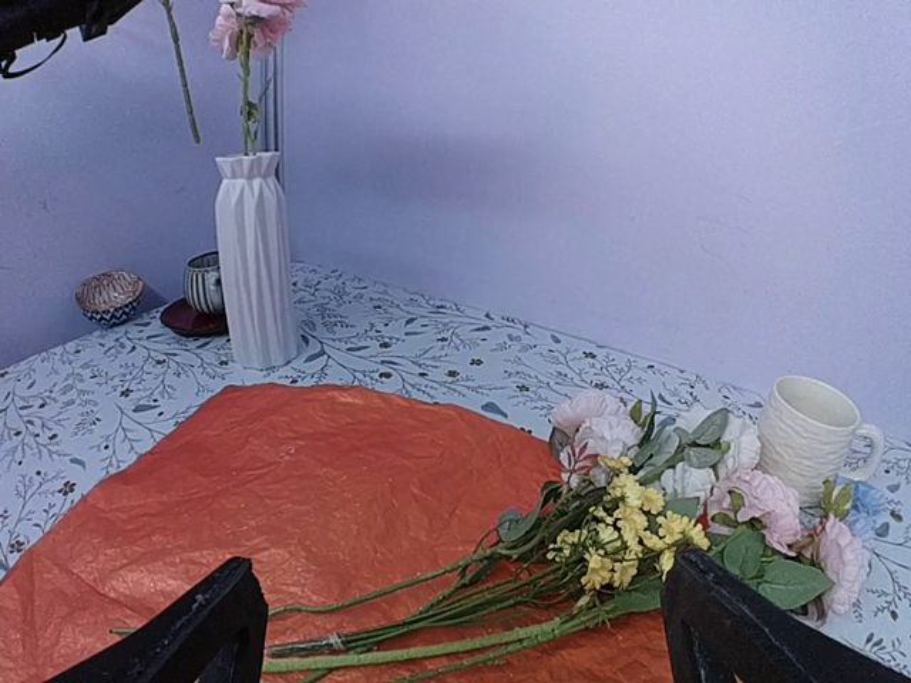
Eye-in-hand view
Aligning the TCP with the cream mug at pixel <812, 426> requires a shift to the right.
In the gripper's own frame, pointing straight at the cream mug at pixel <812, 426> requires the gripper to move down.
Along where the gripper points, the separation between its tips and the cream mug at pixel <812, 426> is 0.189 meters.
